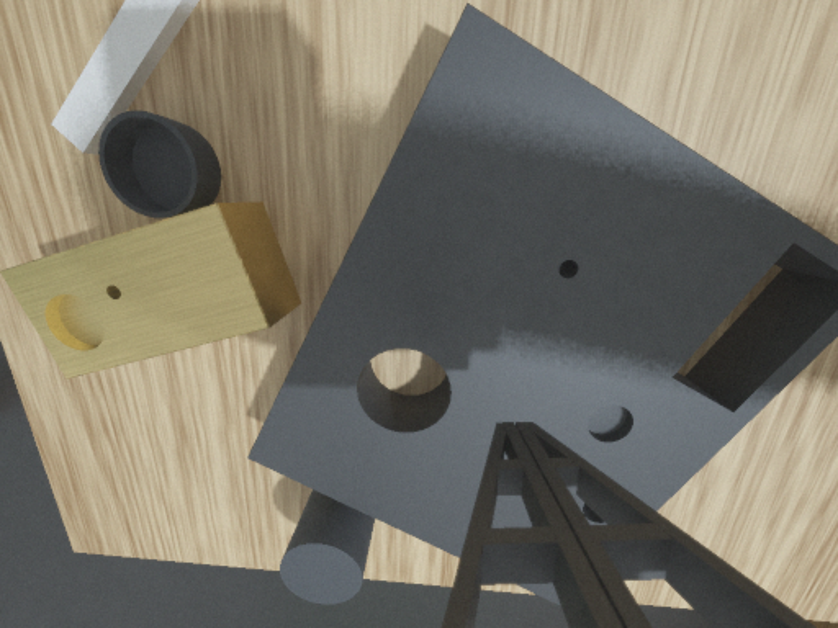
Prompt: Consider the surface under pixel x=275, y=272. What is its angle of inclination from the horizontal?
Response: around 90 degrees

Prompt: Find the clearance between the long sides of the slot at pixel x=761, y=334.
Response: around 3 cm

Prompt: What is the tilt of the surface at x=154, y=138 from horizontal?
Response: around 1 degree

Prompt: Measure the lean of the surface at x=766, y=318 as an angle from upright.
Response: around 0 degrees

